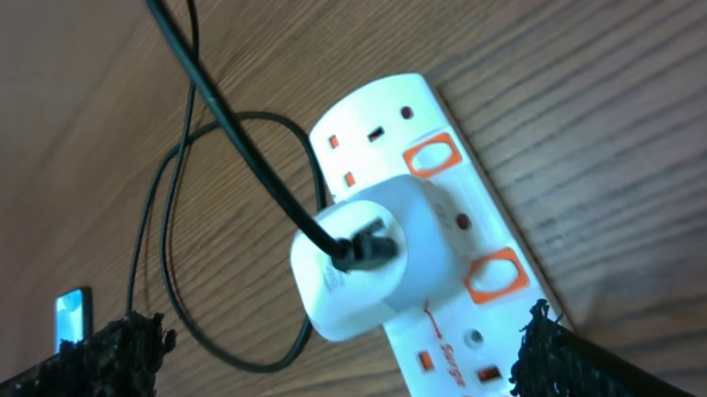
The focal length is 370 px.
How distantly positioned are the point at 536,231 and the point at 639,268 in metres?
0.036

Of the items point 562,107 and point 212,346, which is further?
point 212,346

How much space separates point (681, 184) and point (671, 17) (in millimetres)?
62

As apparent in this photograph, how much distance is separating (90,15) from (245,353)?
1.195ft

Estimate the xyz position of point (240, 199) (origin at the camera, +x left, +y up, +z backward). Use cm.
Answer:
(8.1, -0.1, -26.6)

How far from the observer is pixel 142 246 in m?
0.337

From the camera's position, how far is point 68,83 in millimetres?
424

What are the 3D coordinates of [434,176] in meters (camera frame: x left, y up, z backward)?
(-0.034, 0.009, -0.160)

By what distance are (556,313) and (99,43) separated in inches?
18.92

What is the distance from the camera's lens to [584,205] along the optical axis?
0.149m

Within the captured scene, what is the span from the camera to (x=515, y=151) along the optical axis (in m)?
0.165

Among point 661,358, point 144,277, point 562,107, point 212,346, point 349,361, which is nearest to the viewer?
point 661,358

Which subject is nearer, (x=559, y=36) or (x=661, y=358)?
(x=661, y=358)

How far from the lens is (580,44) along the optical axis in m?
0.155

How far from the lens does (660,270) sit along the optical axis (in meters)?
0.134

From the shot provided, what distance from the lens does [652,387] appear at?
0.061 m

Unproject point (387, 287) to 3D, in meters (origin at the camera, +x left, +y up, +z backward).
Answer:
(-0.012, -0.030, -0.127)

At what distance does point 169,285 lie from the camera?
0.297 meters

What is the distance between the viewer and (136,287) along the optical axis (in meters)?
0.337

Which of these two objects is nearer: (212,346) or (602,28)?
(602,28)

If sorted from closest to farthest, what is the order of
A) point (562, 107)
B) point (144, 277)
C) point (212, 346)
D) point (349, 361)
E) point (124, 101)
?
point (562, 107), point (349, 361), point (212, 346), point (144, 277), point (124, 101)

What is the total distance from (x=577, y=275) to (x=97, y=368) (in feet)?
0.518

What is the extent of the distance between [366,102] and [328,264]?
8.2 cm
